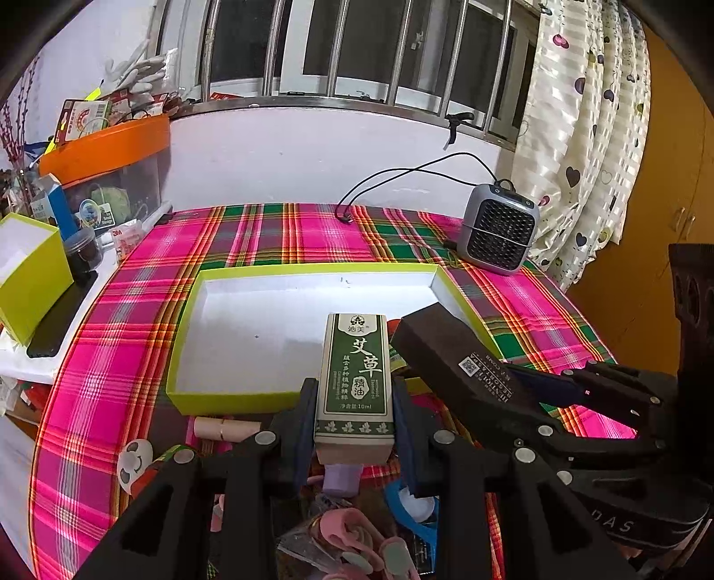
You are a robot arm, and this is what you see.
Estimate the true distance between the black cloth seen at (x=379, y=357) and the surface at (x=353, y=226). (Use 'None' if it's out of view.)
None
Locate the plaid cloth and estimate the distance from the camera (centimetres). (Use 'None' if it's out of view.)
(x=277, y=241), 38.2 cm
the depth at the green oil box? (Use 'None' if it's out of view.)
11.6 cm
